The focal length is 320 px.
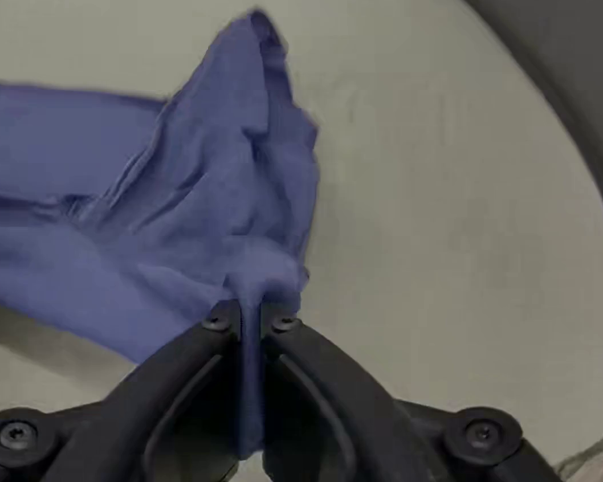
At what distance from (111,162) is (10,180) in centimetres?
14.6

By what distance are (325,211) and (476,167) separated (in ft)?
0.755

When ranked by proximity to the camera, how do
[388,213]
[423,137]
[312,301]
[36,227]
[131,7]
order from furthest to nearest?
[131,7] > [423,137] > [388,213] > [312,301] > [36,227]

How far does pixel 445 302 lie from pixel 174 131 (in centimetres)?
31.6

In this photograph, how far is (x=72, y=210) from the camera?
183mm

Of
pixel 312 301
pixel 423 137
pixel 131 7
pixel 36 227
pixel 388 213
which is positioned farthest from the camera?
pixel 131 7

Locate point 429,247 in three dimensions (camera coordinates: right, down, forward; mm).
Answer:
(132, 11, 324)

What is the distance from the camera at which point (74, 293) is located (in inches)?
6.41

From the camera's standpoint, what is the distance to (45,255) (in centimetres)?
16.5

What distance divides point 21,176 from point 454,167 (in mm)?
513

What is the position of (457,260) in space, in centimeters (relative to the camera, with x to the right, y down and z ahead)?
(16.3, 2.6, 32.1)

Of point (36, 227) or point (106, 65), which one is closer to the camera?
point (36, 227)

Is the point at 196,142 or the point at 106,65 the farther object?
the point at 106,65

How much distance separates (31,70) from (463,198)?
693mm

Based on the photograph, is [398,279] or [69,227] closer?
[69,227]

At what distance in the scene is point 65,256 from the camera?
168 millimetres

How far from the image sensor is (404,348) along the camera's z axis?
10.74 inches

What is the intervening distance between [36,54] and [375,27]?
683 millimetres

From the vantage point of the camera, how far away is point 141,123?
317 millimetres

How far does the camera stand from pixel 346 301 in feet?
0.939

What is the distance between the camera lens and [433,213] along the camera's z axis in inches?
13.56

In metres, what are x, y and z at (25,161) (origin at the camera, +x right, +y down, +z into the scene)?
(-0.305, -0.072, 0.264)

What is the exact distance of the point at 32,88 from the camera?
326mm
